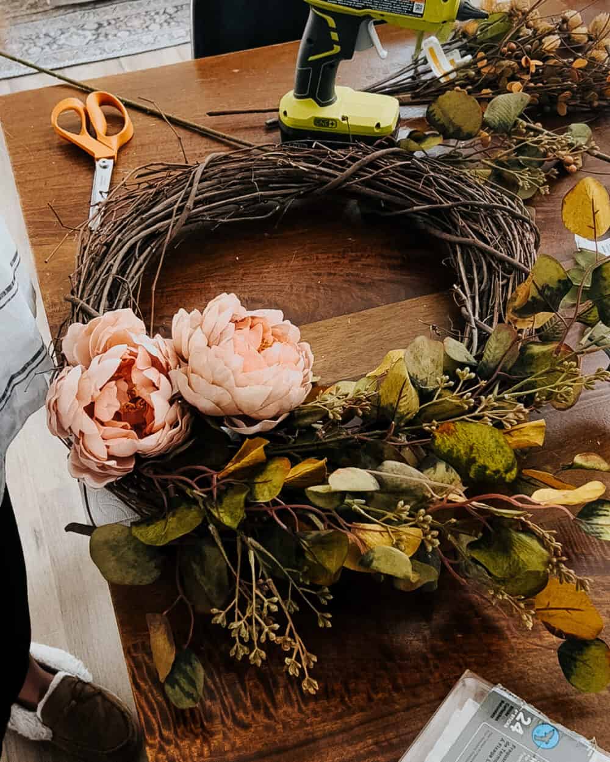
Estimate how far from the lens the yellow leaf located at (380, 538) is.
34.3 in
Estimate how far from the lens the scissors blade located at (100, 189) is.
47.9 in
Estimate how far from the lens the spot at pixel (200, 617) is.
36.8 in
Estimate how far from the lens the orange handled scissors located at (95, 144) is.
49.4 in
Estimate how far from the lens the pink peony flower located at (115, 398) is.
34.3 in
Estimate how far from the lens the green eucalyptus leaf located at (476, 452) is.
34.3 in
